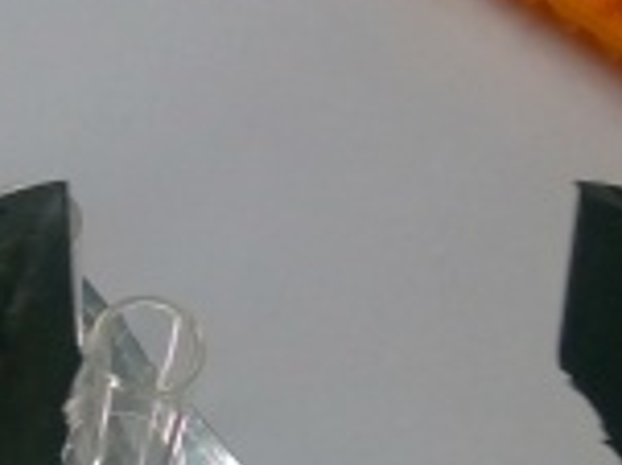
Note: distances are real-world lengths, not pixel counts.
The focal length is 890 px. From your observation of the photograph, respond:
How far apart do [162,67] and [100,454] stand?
0.675 ft

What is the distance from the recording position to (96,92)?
308 mm

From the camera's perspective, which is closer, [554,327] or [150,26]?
[554,327]

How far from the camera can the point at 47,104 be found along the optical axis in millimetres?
298

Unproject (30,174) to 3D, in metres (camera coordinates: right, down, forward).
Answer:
(-0.089, -0.018, 0.276)

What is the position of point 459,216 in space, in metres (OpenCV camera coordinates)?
(0.049, -0.005, 0.305)

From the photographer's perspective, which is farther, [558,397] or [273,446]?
[558,397]

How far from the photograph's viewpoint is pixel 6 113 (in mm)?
291

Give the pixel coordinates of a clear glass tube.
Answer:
(129, 401)

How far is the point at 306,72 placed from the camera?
1.111 ft

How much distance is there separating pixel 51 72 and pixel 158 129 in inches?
1.84

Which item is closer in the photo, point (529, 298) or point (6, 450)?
point (6, 450)

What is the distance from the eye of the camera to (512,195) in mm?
317

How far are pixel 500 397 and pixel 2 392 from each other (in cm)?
20.2

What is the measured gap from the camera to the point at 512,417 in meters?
0.255

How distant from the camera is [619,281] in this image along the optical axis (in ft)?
0.313

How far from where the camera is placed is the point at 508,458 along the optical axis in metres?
0.246

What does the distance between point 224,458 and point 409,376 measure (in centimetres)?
11.5
